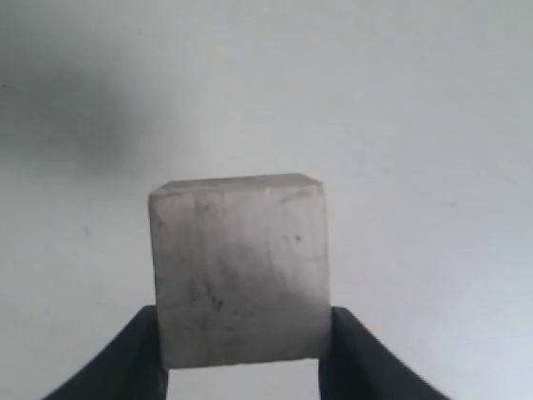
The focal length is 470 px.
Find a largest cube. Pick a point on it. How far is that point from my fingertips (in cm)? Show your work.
Where the fingertips would meet: at (240, 336), depth ≈ 12.0 cm
Largest cube: at (240, 257), depth ≈ 9.5 cm
Forward = object depth - fingertip depth = 9.5 - 12.0 = -2.5 cm
Right of the fingertips ≈ 0.0 cm
Down from the fingertips ≈ -2.3 cm
Total distance = sqrt(forward^2 + right^2 + down^2) = sqrt((-2.5)^2 + 0.0^2 + (-2.3)^2) = 3.4 cm
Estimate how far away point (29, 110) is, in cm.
17.4
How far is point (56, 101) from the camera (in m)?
0.174
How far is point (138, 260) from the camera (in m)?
0.188
